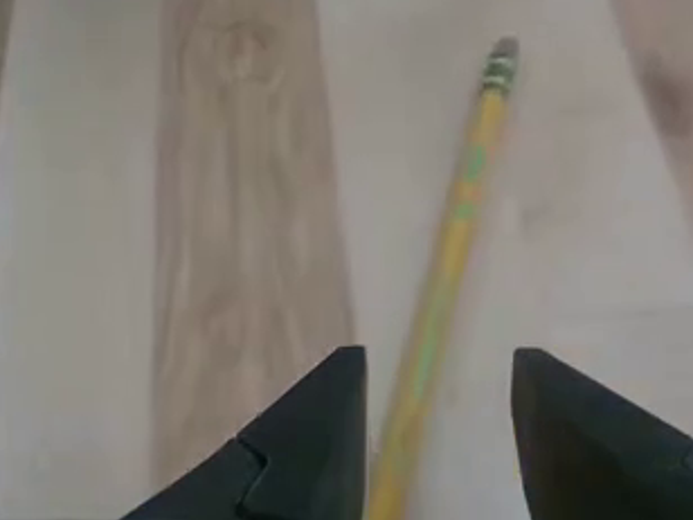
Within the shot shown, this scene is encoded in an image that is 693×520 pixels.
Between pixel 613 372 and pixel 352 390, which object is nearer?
pixel 352 390

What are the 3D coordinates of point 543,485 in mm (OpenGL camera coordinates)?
(24, -28, -90)

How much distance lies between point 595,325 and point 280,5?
0.130 metres

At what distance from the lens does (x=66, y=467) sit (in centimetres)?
15.5

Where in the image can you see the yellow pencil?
[457, 223]

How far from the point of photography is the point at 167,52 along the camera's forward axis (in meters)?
0.210

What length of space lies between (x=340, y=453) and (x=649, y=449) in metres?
0.031

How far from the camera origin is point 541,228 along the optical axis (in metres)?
0.181

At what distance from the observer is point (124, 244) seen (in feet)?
0.592

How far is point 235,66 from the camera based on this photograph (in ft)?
0.681

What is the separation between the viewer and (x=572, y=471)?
81mm

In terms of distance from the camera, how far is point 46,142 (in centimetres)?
19.5

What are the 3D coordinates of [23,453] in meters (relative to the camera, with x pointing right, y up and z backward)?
(-0.068, -0.041, -0.156)

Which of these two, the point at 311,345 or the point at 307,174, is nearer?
the point at 311,345

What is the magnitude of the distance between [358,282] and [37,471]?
3.17 inches

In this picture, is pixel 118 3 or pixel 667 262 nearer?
pixel 667 262

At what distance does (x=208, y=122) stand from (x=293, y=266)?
1.98 inches

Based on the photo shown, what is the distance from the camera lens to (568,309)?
0.559 feet
